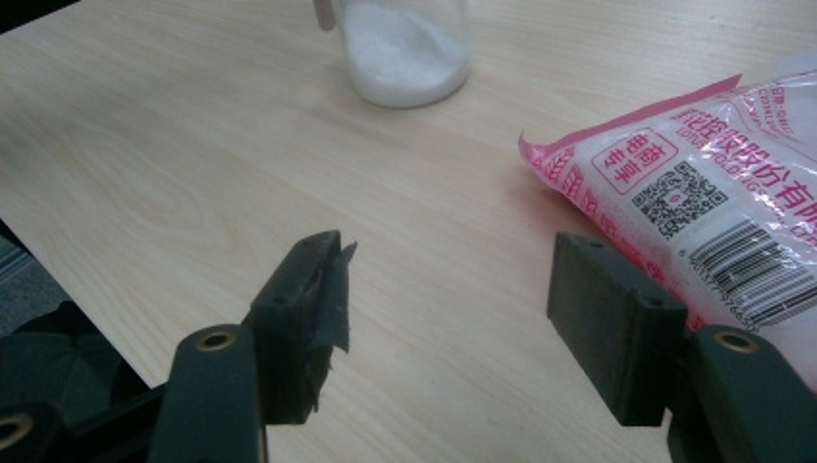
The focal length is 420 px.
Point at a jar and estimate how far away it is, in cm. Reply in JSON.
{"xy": [407, 47], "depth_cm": 23.0}
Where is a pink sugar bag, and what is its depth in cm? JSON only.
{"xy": [688, 176], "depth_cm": 13.9}
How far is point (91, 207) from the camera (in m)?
0.236
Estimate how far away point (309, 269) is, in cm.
8.2
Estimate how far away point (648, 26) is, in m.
0.290
